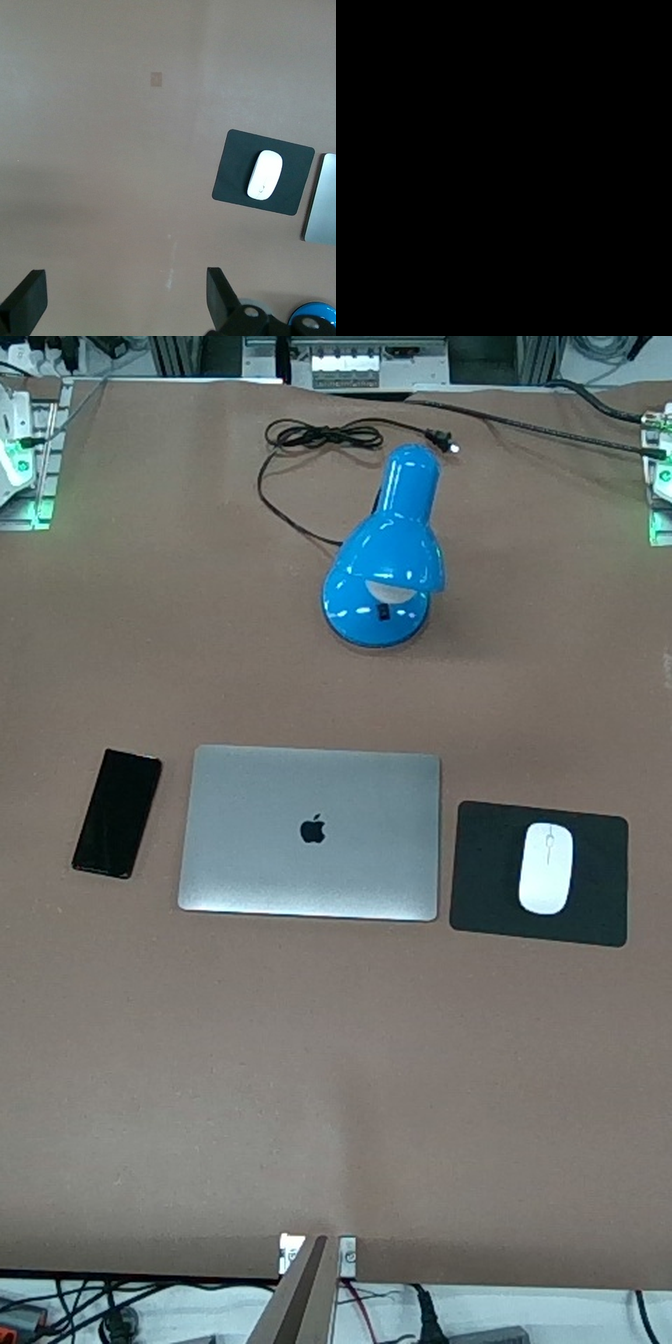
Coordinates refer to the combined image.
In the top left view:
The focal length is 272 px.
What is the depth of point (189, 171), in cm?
60.8
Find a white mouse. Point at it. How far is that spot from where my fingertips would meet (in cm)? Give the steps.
Where the fingertips would meet: at (127, 273), depth ≈ 16.4 cm
White mouse: at (264, 176), depth ≈ 59.3 cm
Ahead = object depth − fingertip depth = 59.3 − 16.4 = 42.9 cm
Right of the fingertips ≈ 27.2 cm
Down from the fingertips ≈ -5.1 cm
Total distance = √(ahead² + right² + down²) = √(42.9² + 27.2² + (-5.1)²) = 51.1 cm
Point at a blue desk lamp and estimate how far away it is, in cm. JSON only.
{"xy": [327, 311], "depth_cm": 65.4}
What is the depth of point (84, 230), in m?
0.618
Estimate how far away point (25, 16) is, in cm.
54.7
